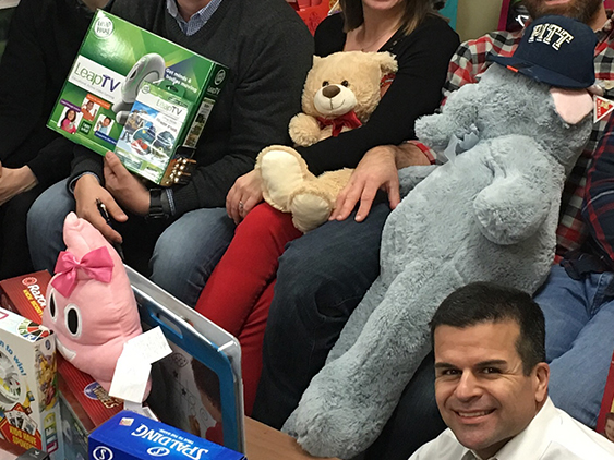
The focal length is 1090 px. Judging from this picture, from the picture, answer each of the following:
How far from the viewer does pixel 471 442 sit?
1.75 metres

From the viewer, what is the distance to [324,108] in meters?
2.76

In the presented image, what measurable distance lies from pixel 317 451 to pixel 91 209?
112cm

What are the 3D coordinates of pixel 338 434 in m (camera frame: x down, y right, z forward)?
(0.40, 0.06, 2.15)

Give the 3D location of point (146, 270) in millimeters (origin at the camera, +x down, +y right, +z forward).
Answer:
(112, -439, 2971)

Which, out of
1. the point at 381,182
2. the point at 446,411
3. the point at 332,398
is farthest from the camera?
the point at 381,182

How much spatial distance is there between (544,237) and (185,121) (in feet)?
3.07

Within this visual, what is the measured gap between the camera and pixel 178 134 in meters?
2.76

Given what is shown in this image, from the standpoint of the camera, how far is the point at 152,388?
187 centimetres

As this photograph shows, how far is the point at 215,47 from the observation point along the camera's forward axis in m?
2.88

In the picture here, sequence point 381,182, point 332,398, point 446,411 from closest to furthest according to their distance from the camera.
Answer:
1. point 446,411
2. point 332,398
3. point 381,182

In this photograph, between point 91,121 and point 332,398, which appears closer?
point 332,398

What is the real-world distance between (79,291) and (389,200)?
102 cm

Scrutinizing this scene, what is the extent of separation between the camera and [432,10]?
9.54ft

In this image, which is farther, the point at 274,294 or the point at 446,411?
the point at 274,294

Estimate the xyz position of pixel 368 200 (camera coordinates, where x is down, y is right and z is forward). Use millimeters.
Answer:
(-70, 140, 2572)

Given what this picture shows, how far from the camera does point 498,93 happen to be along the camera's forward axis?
2384 millimetres

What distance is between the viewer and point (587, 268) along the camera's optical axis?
255cm

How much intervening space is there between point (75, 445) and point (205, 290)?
2.72 feet

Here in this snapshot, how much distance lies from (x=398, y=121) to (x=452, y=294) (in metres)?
0.98

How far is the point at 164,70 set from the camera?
2776 mm

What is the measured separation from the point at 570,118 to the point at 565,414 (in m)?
0.73

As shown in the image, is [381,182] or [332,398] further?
[381,182]
